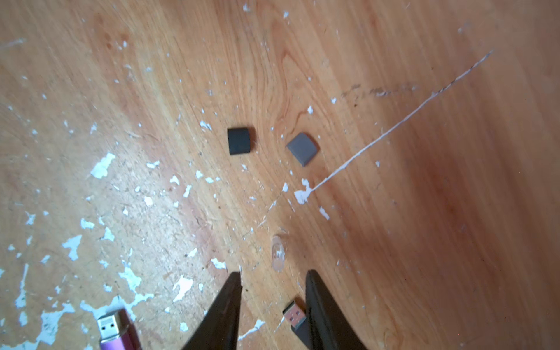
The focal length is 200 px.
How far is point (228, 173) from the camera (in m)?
0.142
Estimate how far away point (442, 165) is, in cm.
15.1
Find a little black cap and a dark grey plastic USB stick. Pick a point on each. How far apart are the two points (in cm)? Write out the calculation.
Little black cap: pixel (239, 140), depth ≈ 13.4 cm
Dark grey plastic USB stick: pixel (295, 321), depth ≈ 14.3 cm
Gap in the image plane ≈ 12.8 cm
Depth gap = 14.3 - 13.4 = 0.9 cm
Total distance = √(gap in the image plane² + depth gap²) = √(12.8² + 0.9²) = 12.8 cm
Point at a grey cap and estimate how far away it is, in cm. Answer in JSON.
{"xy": [303, 148], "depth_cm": 13.9}
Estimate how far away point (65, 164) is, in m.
0.135
